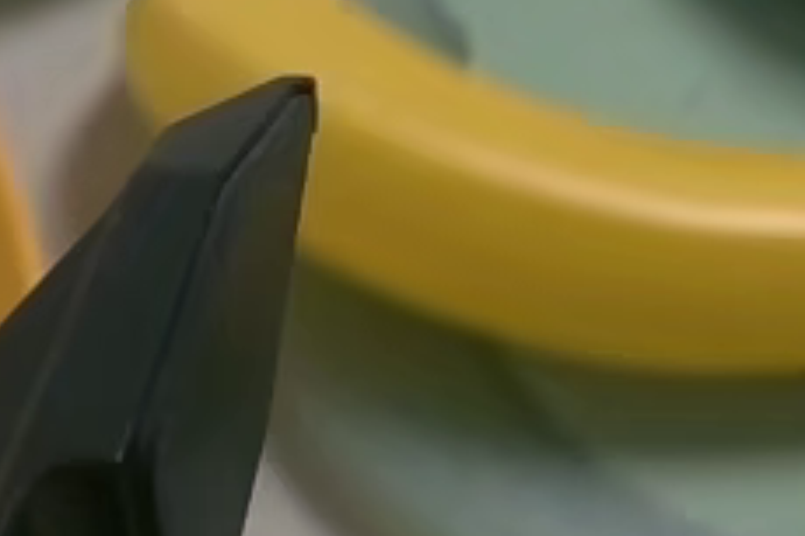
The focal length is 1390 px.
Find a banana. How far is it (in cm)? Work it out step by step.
Pixel: (516, 218)
Edges: (524, 349), (593, 125)
Span in pixels = √((593 - 524)² + (349 - 125)²) = 234 px
Actual span ≈ 3.3 cm
Depth = focal length · actual span / span in pixels = 1390 · 3.3 / 234 = 19.6 cm
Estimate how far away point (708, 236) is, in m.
0.187
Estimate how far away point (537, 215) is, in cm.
18.5
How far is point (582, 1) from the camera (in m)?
0.260
